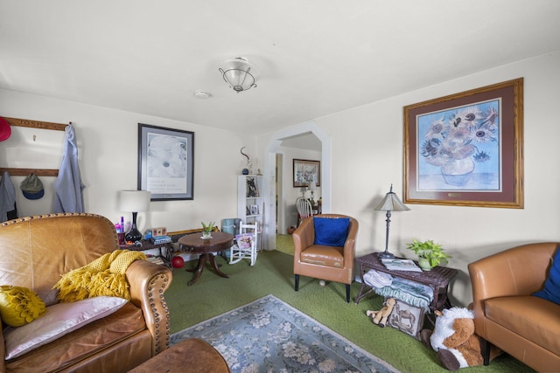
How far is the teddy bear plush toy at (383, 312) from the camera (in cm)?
209.0
